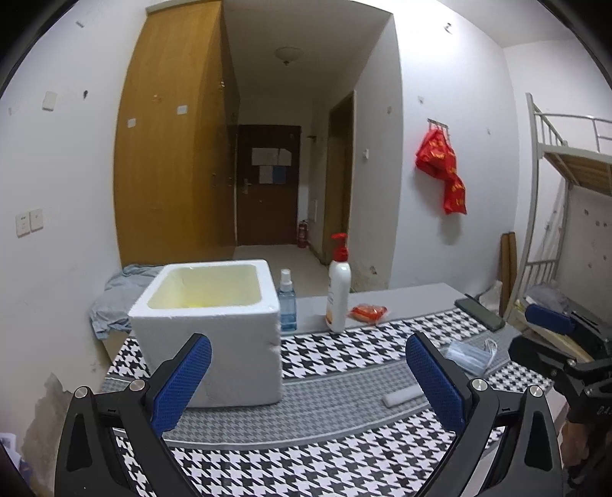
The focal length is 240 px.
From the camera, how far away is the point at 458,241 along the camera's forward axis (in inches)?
63.15

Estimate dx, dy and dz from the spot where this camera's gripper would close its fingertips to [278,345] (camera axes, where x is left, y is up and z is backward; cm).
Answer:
(3.4, -5.8, -13.4)

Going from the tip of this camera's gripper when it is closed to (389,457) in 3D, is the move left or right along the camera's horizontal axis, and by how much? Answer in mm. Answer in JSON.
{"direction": "right", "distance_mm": 101}

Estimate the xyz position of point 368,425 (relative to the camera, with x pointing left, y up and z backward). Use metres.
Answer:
(-0.082, -0.216, -0.260)

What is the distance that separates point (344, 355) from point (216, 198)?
2002 millimetres

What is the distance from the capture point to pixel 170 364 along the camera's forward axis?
7.8 centimetres

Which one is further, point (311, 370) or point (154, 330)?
point (311, 370)

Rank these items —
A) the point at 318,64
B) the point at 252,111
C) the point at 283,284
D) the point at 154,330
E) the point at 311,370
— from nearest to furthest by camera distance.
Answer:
the point at 154,330
the point at 311,370
the point at 283,284
the point at 318,64
the point at 252,111

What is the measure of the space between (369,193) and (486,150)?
3.875 ft

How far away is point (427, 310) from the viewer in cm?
55.8

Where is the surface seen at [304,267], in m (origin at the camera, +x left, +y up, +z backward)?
(0.046, -0.020, -3.032)

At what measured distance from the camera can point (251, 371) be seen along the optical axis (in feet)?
0.861

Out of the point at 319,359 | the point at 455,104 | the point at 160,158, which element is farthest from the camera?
the point at 455,104

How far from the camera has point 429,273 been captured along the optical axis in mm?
1630

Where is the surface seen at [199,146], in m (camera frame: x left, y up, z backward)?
(0.694, 0.770, -1.259)

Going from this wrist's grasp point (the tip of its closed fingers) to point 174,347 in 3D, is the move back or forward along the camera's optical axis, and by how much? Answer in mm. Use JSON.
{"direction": "forward", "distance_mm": 94}

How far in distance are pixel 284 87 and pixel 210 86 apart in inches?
86.20

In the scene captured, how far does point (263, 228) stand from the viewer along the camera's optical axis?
3.904 metres

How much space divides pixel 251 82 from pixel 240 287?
3.494 metres

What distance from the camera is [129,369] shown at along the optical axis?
30.3cm

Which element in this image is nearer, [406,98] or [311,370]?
[311,370]

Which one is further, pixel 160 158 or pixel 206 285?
pixel 160 158

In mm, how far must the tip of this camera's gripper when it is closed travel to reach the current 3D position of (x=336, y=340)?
345

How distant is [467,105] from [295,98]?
292.0cm

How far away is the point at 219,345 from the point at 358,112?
2236mm

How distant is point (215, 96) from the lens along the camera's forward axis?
1.409 meters

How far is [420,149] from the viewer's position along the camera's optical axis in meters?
1.243
